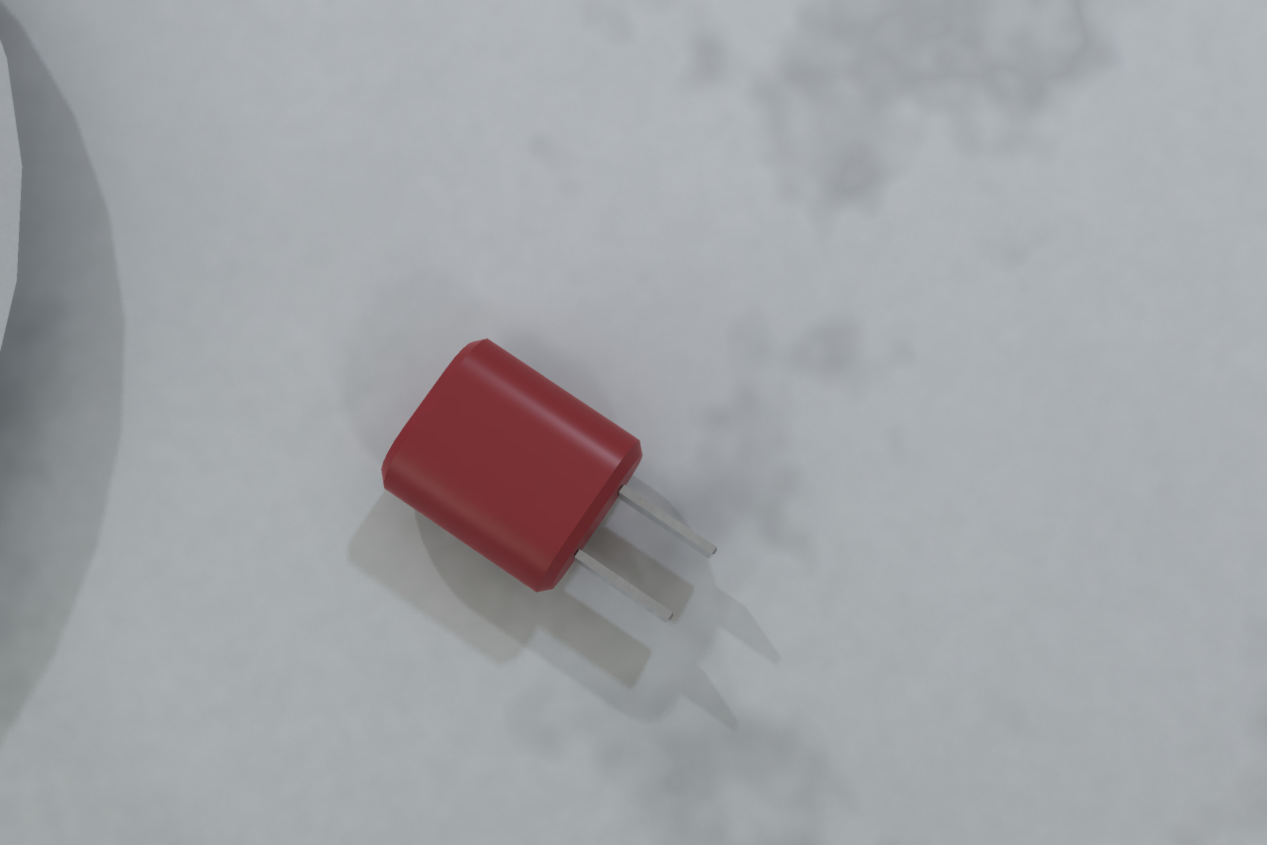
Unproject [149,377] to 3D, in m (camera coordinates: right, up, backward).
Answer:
(-0.083, 0.008, -0.263)

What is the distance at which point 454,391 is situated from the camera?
245 millimetres

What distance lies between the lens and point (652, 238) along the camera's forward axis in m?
0.271

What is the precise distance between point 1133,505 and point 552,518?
0.101 meters

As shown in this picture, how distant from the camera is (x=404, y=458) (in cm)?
24.3

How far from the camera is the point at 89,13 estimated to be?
0.905 ft

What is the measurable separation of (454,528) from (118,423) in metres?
0.063

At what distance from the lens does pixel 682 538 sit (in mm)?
252

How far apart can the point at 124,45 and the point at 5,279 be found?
5.3cm

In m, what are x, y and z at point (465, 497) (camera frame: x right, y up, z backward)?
(-0.026, -0.012, -0.242)

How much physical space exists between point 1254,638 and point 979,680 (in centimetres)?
4.8

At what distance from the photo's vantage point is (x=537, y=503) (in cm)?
24.2

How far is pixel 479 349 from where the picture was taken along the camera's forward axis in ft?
0.814

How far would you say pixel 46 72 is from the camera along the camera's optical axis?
0.897 ft

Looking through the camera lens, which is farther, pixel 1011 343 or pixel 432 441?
pixel 1011 343

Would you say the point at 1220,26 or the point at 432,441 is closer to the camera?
the point at 432,441
